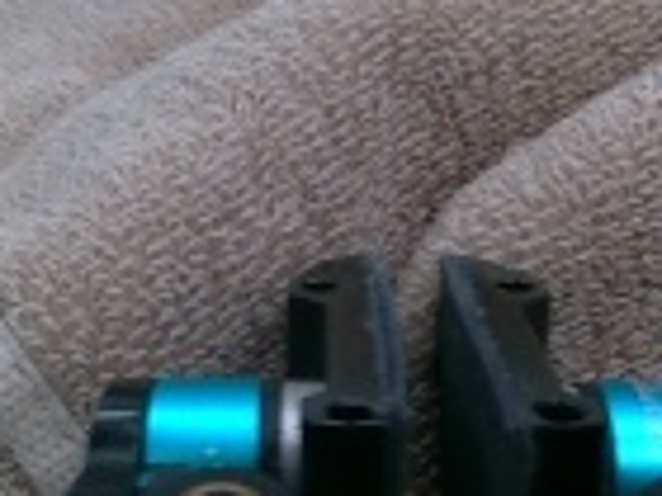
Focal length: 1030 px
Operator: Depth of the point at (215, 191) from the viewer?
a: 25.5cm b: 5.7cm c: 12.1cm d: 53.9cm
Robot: c
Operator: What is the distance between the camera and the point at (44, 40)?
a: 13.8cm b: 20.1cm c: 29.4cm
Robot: b
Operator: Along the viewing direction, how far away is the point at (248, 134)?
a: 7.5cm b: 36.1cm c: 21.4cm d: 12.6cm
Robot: d
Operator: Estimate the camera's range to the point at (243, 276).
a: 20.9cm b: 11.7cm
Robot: b
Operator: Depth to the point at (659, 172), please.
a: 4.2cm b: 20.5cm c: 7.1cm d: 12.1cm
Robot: d
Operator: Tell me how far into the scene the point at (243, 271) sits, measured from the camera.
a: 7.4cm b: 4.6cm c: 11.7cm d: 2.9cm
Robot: c
